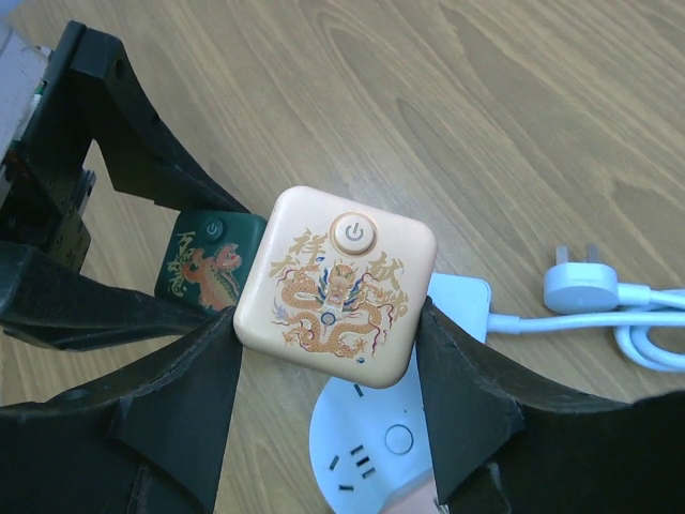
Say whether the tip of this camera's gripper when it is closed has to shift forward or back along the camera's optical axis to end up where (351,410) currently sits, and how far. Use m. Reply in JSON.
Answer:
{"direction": "forward", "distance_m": 0.085}

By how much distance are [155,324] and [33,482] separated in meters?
0.14

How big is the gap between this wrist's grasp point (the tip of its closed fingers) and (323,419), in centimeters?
11.1

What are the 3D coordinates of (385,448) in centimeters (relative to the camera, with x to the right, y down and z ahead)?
(2.2, 9.9, 22.3)

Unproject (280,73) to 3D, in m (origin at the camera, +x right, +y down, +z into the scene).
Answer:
(-0.053, -0.157, 0.353)

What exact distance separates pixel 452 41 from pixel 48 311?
0.31 m

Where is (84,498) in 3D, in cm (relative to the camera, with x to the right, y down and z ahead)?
(-3.9, 3.5, 6.2)

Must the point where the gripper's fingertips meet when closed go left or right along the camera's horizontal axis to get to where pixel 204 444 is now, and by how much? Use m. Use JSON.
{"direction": "left", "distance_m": 0.030}

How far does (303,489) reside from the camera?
258 millimetres

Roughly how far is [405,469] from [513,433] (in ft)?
0.57

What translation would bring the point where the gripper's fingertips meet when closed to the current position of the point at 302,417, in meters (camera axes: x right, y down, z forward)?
(-0.022, 0.081, 0.121)

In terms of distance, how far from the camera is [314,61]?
34.8cm

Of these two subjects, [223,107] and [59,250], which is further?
[223,107]

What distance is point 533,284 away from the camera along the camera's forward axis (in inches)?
10.06

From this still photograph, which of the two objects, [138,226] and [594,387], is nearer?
[594,387]

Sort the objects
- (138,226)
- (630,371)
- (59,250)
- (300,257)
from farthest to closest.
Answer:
(138,226), (630,371), (59,250), (300,257)

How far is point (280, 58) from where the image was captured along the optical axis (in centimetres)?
35.8

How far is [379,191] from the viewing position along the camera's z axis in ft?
0.98

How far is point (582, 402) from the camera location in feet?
0.22

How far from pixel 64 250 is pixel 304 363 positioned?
0.444ft

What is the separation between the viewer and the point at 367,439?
0.23m

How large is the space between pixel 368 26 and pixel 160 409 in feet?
1.14

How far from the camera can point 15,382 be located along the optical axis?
33.8cm

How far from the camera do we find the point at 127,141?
191 mm

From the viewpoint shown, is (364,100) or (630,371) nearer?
(630,371)

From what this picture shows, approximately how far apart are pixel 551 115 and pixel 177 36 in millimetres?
342

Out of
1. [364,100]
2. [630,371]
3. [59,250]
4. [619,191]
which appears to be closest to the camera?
[59,250]
